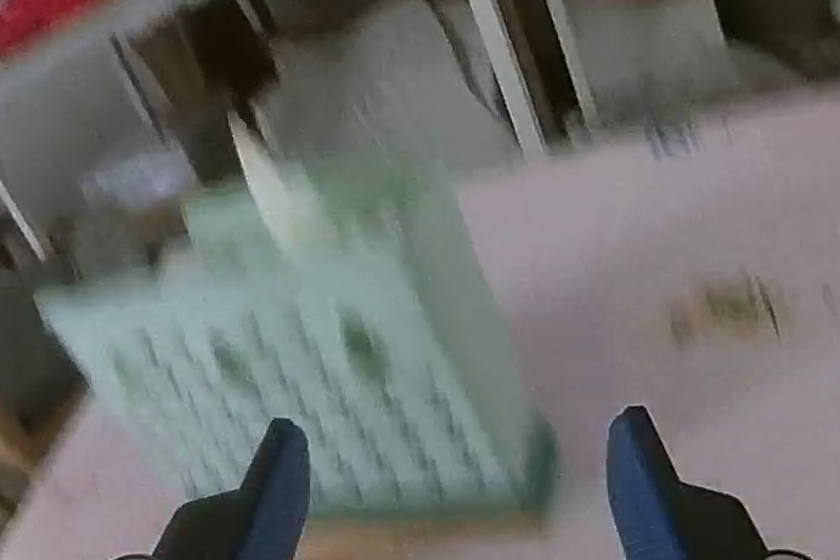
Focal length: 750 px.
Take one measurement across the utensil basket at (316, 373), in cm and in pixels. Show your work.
Physical size ≈ 15.1 cm
Edges: (222, 190), (353, 514)
Size in the image = sqrt((353 - 222)^2 + (514 - 190)^2) = 349 px
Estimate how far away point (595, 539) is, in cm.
27.4
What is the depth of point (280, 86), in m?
1.50
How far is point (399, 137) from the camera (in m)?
1.63
